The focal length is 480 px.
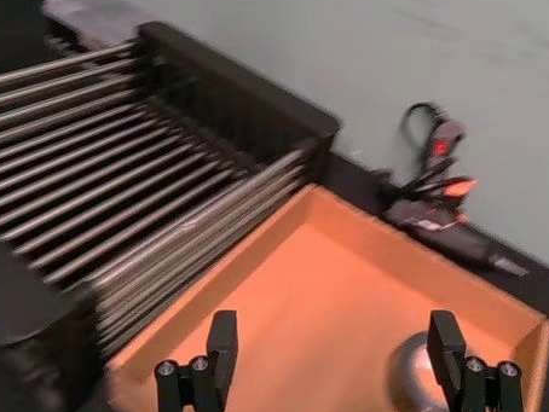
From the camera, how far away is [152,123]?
456mm

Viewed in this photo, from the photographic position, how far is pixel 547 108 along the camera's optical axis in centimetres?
35.1

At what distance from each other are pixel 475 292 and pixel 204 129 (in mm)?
272

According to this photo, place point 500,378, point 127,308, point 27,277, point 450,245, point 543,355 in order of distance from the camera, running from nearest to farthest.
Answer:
point 500,378 → point 27,277 → point 127,308 → point 543,355 → point 450,245

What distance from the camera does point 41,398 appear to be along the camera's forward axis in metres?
0.270

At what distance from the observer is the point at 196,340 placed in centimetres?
30.9

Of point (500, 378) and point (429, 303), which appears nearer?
point (500, 378)

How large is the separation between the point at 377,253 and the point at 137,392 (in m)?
0.204

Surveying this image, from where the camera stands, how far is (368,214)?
0.430 metres

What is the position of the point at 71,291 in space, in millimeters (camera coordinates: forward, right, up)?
(227, -91, -39)

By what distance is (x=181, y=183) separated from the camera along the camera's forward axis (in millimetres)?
396

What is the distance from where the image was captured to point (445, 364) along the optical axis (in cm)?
15.9

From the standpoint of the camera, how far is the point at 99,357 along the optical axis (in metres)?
0.269

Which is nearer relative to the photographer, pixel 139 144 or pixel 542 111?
pixel 542 111

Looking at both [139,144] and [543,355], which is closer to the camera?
[543,355]

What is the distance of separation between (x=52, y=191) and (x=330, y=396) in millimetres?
256

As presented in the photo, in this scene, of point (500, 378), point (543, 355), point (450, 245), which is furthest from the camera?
point (450, 245)

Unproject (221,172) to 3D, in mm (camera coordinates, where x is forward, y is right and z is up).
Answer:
(422, -45, 30)

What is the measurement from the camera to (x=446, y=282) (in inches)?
13.70

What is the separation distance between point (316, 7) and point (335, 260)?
23.4 centimetres

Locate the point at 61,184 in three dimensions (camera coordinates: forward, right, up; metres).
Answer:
(0.384, -0.164, 0.017)

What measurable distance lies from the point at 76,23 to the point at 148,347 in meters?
0.393

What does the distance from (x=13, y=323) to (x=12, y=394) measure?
93mm
